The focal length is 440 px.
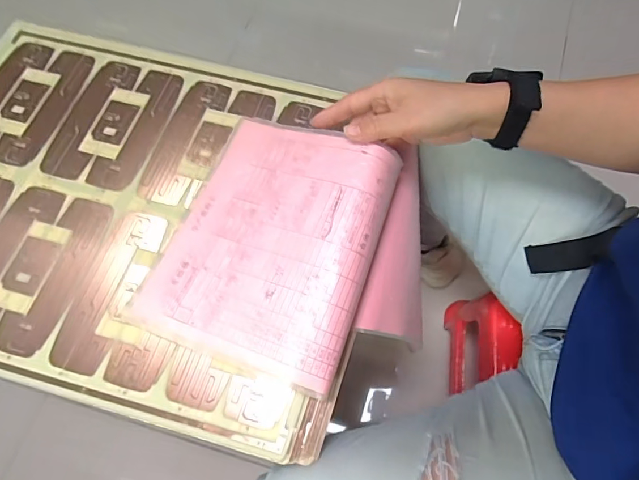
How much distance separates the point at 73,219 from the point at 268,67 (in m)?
1.390

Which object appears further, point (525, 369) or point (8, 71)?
point (8, 71)

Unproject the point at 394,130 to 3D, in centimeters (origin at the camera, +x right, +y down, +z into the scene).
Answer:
(6.5, -9.2, 36.6)

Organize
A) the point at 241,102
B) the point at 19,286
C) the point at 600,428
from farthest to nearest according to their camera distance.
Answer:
the point at 241,102
the point at 19,286
the point at 600,428

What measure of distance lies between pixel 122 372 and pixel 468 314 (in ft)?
1.658

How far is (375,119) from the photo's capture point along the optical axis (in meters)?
0.368

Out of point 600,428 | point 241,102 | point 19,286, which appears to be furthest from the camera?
point 241,102

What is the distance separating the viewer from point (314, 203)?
38.5cm

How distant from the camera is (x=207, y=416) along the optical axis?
0.362 metres

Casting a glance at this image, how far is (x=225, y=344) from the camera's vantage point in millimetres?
363

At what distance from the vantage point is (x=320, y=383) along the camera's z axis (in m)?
0.343

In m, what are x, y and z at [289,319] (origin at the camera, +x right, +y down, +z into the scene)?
(-0.022, 0.063, 0.355)

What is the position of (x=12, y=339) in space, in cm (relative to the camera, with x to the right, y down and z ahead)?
(-25.0, 8.2, 40.4)

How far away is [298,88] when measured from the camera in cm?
46.6

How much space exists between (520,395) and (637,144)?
0.887ft

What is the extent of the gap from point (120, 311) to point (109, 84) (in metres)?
0.248

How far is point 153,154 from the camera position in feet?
1.504

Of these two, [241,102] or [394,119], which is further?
[241,102]

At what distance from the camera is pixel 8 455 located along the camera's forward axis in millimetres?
866

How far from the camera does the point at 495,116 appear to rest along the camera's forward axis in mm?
354

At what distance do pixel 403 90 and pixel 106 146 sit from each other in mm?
299

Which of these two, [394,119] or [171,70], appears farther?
[171,70]

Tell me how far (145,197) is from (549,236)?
0.418m
